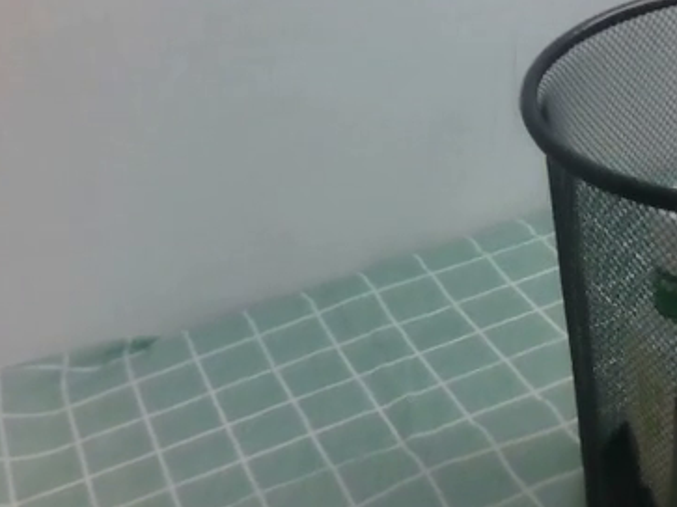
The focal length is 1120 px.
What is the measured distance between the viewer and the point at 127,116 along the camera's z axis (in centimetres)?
78.5

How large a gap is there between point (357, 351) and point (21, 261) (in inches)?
9.88

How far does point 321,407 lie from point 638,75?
12.49 inches

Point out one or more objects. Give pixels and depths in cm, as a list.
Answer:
- wastebasket (599, 386): 54.8 cm

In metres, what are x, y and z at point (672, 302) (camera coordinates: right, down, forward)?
(0.139, 0.020, 0.471)

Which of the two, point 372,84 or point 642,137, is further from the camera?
point 372,84

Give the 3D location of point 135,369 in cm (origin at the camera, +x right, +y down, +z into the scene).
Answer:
(-15.3, 8.8, 84.8)

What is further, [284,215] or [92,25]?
[284,215]

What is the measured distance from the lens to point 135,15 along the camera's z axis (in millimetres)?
751

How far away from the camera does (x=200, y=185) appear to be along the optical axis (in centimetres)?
83.1

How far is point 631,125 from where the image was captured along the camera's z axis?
59.9 centimetres

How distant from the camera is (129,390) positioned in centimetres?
82.7

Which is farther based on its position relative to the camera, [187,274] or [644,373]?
[187,274]

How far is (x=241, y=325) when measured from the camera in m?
0.873

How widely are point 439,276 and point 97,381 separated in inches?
10.77

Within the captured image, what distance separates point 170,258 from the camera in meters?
0.853

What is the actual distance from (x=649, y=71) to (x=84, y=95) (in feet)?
1.243

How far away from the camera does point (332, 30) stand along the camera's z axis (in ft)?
2.639
